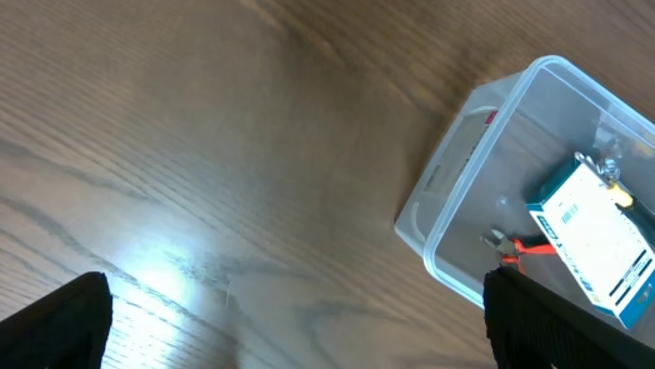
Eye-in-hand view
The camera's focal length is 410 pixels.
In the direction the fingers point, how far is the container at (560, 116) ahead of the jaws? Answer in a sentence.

The remaining forward travel before the fingers are even with the container at (560, 116) is 29.9 centimeters.

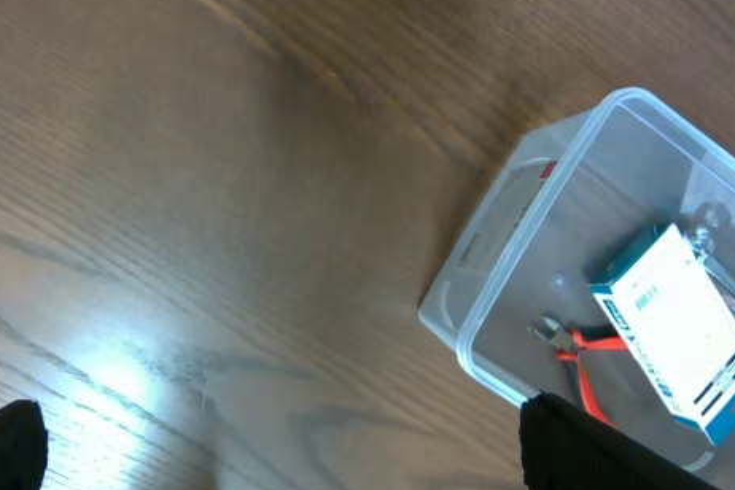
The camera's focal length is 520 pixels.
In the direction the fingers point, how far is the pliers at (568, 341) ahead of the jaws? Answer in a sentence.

The remaining forward travel before the fingers are even with the pliers at (568, 341) is 24.4 centimeters.

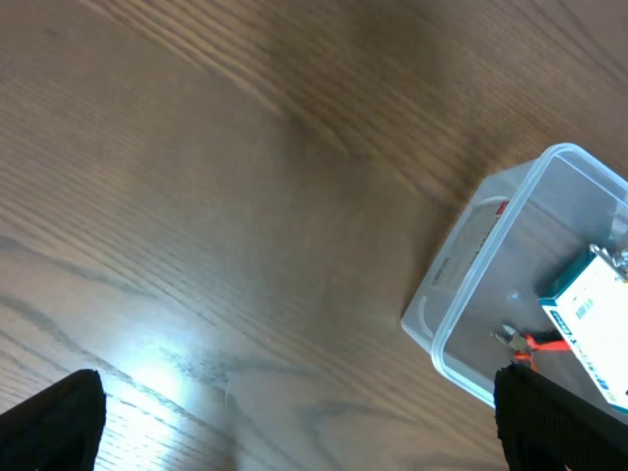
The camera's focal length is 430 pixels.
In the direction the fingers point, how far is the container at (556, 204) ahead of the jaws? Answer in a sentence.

The remaining forward travel before the fingers are even with the container at (556, 204) is 29.8 centimeters.

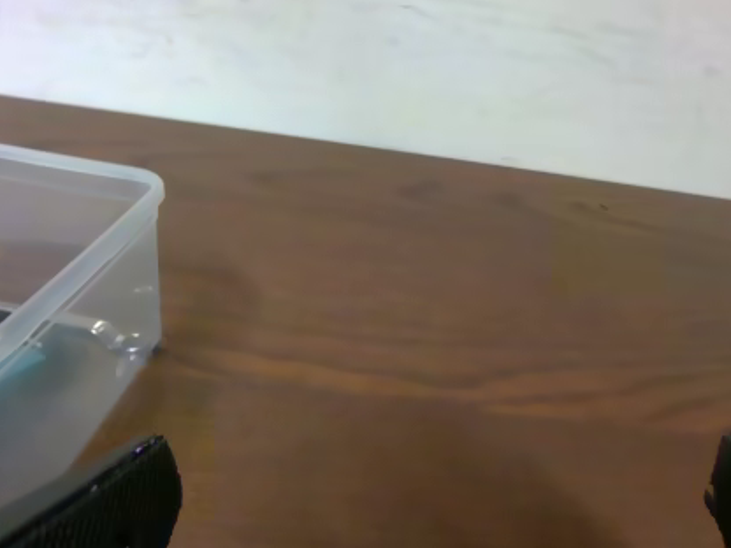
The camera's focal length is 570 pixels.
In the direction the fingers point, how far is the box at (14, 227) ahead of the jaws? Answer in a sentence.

The remaining forward travel before the fingers are even with the box at (14, 227) is 21.0 centimeters.

